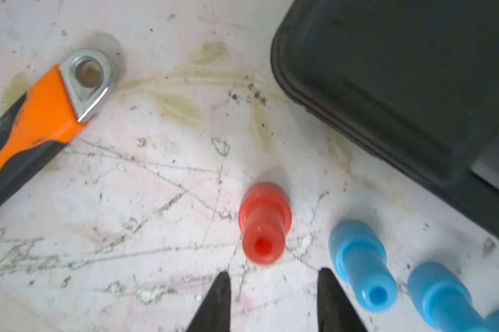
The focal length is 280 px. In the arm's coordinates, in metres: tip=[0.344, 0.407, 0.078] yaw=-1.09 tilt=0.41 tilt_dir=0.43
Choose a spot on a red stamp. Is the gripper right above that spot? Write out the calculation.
Red stamp: at (264, 224)
Spot straight below the gripper: (271, 258)
Error right in the image ≈ -0.003 m
Error up in the image ≈ 0.012 m
Image right, in the arm's axes = (cos(yaw), sin(yaw)) = (cos(-1.09), sin(-1.09)) = (0.462, -0.887)
Image up, in the arm's axes = (-sin(yaw), cos(yaw)) = (0.887, 0.462)
Move = error right × image right + error up × image up = -0.003 × (0.462, -0.887) + 0.012 × (0.887, 0.462) = (0.009, 0.008) m
Goal = tip + move = (0.344, 0.407) + (0.009, 0.008) = (0.353, 0.415) m
Distance to move = √(0.009² + 0.008²) = 0.012 m
Lined up (within 0.02 m)? 0.012 < 0.02, so yes
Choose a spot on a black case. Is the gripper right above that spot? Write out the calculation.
Black case: at (460, 11)
Spot straight below the gripper: (271, 258)
Error right in the image ≈ 0.050 m
Error up in the image ≈ 0.081 m
Image right, in the arm's axes = (cos(yaw), sin(yaw)) = (cos(-1.09), sin(-1.09)) = (0.462, -0.887)
Image up, in the arm's axes = (-sin(yaw), cos(yaw)) = (0.887, 0.462)
Move = error right × image right + error up × image up = 0.050 × (0.462, -0.887) + 0.081 × (0.887, 0.462) = (0.095, -0.007) m
Goal = tip + move = (0.344, 0.407) + (0.095, -0.007) = (0.439, 0.400) m
Distance to move = √(0.095² + (-0.007)²) = 0.095 m
Lined up (within 0.02 m)? 0.095 ≥ 0.02, so no
